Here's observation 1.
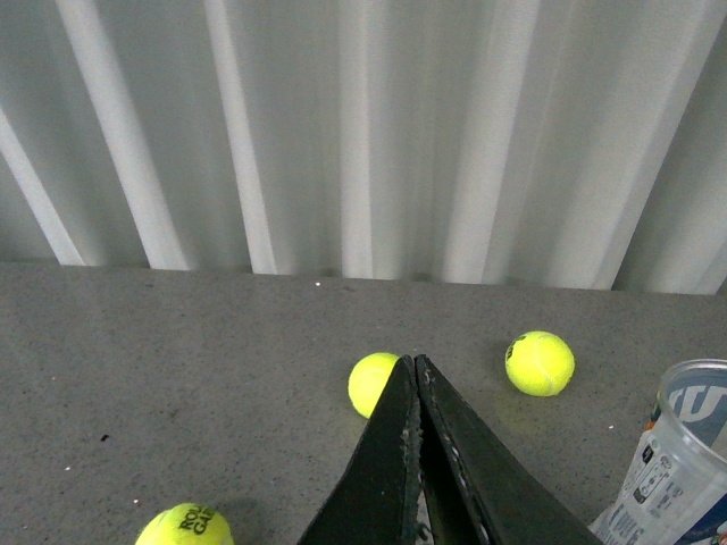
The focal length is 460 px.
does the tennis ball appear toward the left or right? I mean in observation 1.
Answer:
Right.
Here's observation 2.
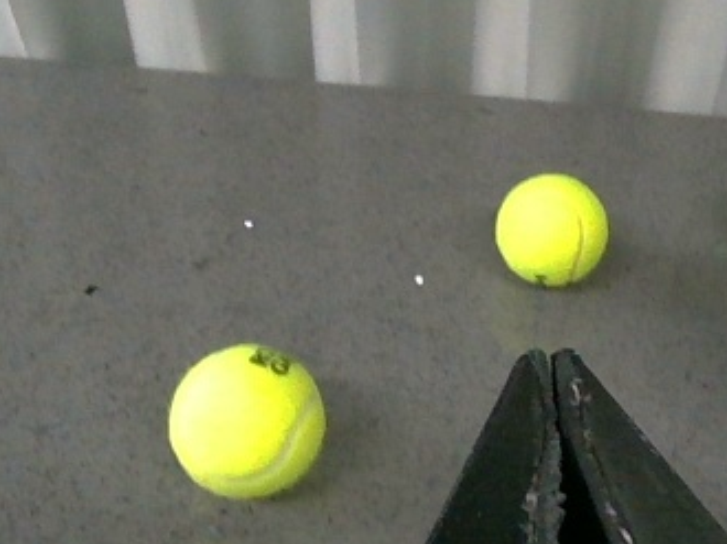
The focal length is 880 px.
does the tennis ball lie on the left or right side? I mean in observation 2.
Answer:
Left.
